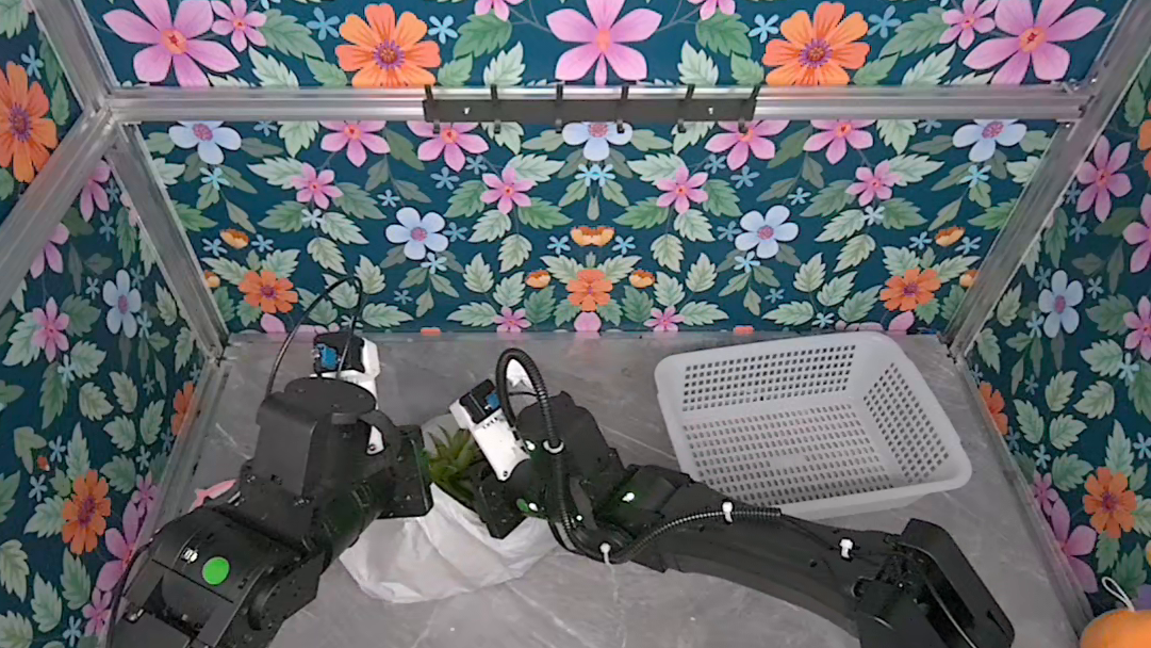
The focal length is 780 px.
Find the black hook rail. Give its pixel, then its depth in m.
(691, 108), 0.931 m
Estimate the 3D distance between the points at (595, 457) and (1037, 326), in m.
0.772
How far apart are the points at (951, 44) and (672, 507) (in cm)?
68.3
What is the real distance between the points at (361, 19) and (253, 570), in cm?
69.5
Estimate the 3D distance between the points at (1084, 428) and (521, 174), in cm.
80.4
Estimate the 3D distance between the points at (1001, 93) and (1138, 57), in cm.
13.8
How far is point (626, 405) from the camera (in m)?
1.159
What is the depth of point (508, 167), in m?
1.040
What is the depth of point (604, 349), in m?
1.230
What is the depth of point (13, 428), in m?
0.822
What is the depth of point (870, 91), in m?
0.956
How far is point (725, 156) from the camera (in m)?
1.029
